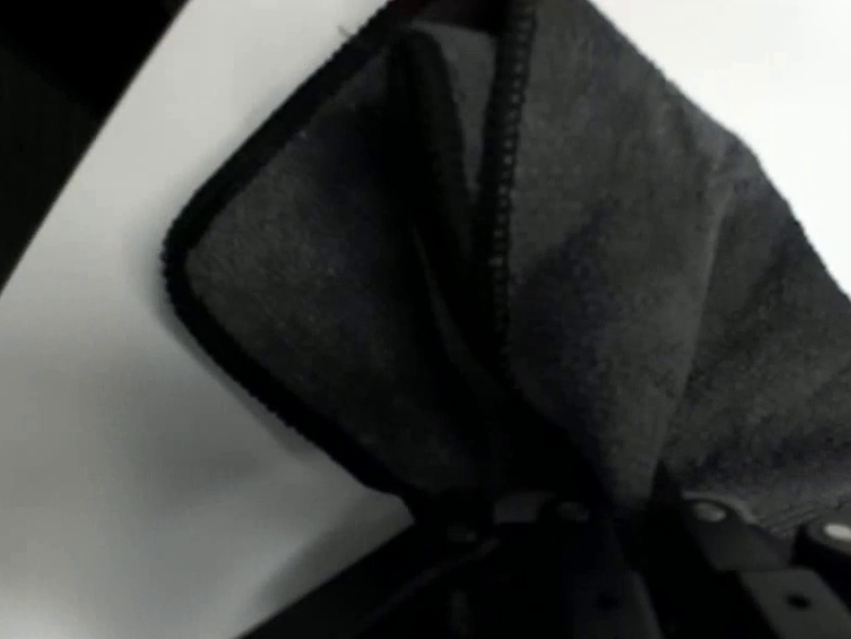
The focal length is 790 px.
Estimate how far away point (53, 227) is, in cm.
17.1
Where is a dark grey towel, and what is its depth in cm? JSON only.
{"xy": [501, 279], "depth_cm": 14.0}
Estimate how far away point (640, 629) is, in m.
0.093
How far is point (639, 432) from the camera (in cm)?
13.8
